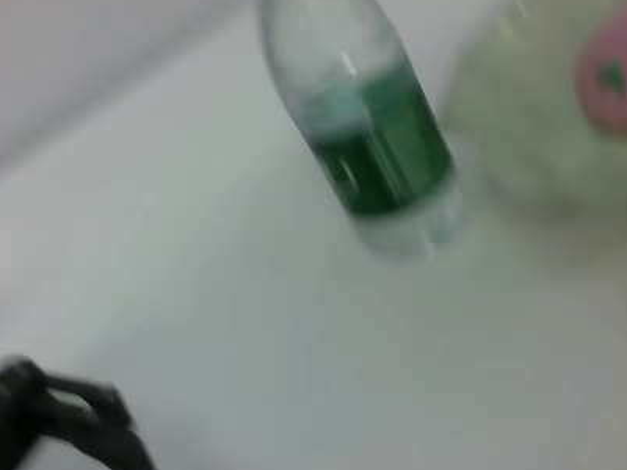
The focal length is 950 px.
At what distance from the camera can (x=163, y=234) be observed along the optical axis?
2.016 feet

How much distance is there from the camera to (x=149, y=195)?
2.196ft

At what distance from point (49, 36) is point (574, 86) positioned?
1.624 ft

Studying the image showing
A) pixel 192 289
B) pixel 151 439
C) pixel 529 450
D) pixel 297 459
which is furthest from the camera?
pixel 192 289

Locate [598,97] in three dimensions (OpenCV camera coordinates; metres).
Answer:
(0.136, -0.065, 0.457)

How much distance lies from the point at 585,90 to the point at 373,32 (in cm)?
12.0

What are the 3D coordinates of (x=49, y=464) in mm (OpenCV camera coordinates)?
(-132, 115, 475)

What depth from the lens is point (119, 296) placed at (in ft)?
1.888

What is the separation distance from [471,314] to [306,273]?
11.3 centimetres

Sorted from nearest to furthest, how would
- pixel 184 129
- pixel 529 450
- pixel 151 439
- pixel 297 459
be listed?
pixel 529 450
pixel 297 459
pixel 151 439
pixel 184 129

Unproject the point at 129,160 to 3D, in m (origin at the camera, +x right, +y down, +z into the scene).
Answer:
(-0.141, -0.057, 0.734)

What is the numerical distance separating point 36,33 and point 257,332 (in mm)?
448

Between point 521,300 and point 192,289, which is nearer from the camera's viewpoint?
point 521,300

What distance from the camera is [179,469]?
1.405 ft

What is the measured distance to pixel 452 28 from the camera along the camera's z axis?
2.171ft

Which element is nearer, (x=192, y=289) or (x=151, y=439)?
(x=151, y=439)

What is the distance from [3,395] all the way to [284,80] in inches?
7.03

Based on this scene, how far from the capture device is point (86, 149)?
0.791m

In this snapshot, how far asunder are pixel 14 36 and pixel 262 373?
0.479 m

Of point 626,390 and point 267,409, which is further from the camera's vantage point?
point 267,409

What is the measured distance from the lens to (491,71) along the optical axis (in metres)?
0.485

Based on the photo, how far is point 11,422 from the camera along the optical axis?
346 mm

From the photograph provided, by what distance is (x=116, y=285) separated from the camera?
58.8 cm
